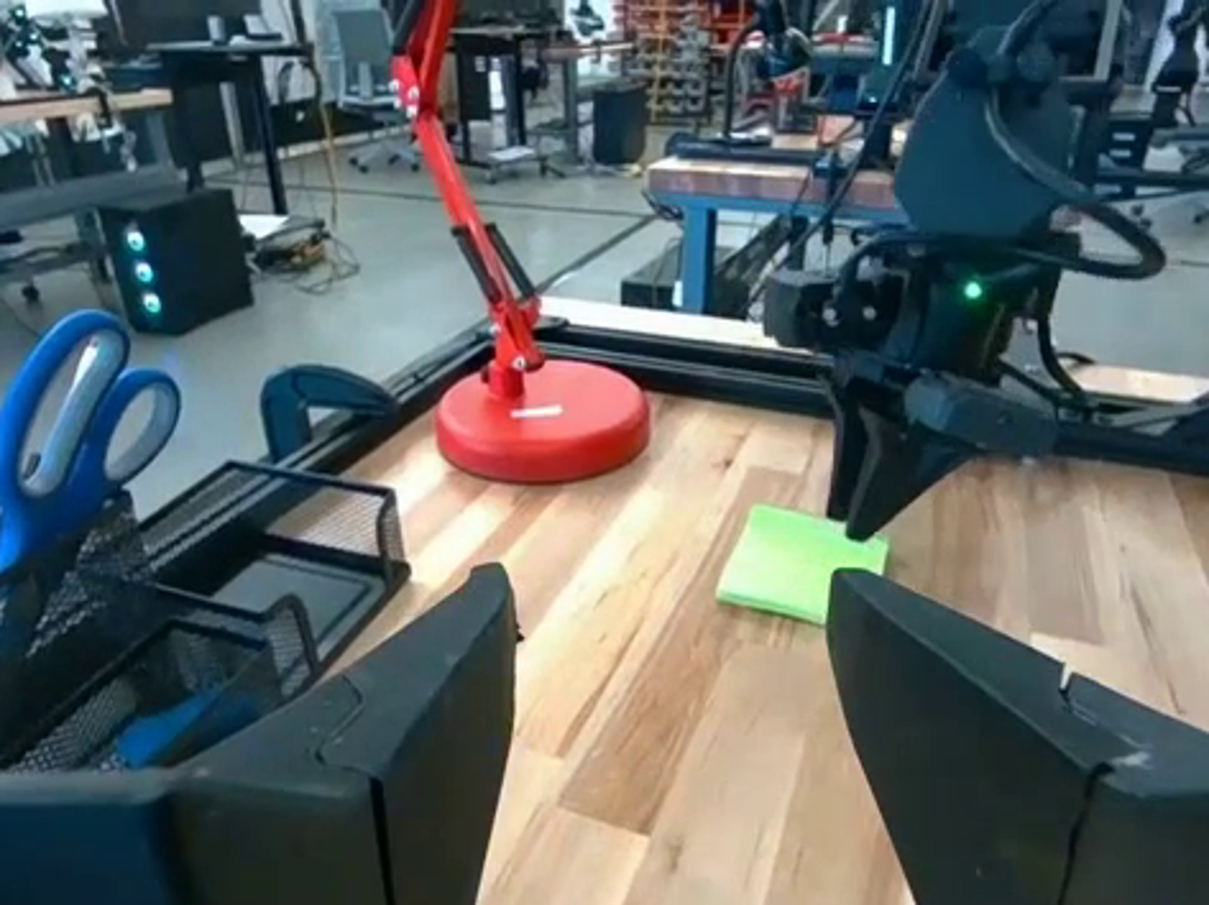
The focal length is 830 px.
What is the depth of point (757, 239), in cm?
188.3
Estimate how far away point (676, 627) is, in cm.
40.4
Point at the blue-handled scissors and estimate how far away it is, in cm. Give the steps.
Position in the image: (49, 497)
Endpoints: (6, 399), (105, 499)
Size in pixels = √((105 − 6)² + (499 − 399)²) = 141 px
Actual size ≈ 5.1 cm
Depth = focal length × actual size ÷ size in pixels = 830 × 5.1 ÷ 141 = 30.0 cm
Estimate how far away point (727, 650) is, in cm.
38.9
